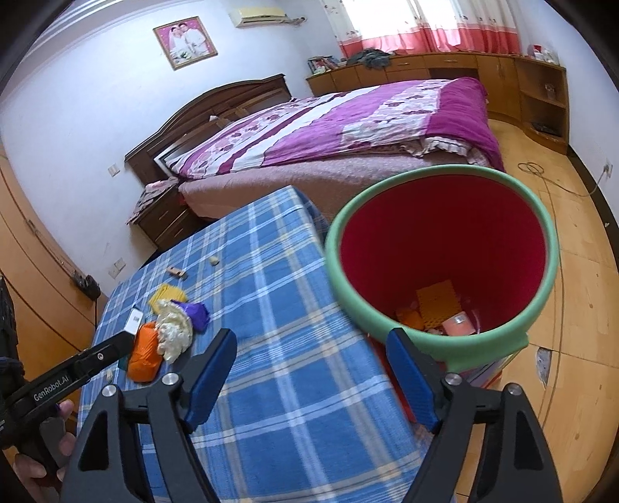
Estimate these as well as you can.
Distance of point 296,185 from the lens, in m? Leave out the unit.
0.827
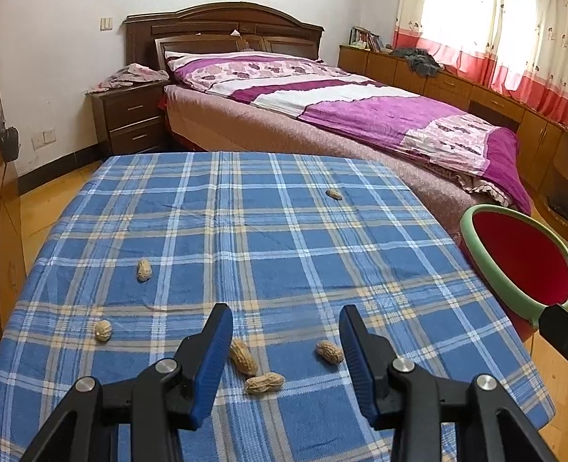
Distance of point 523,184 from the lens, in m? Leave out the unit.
2.095
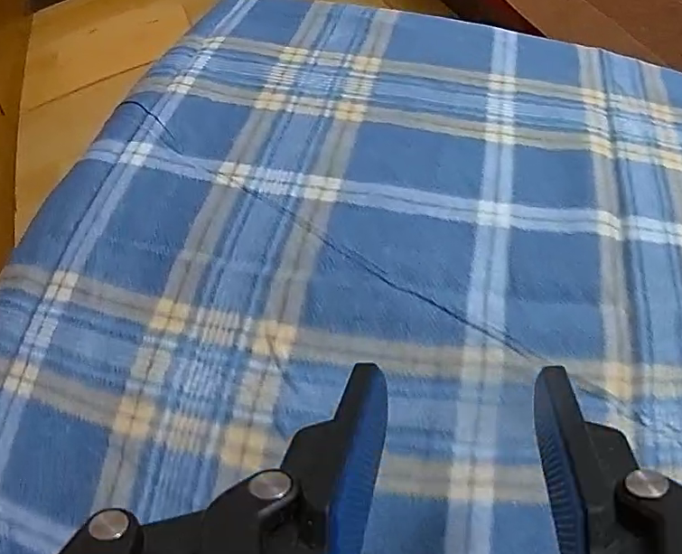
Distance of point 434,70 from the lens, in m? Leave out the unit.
0.259
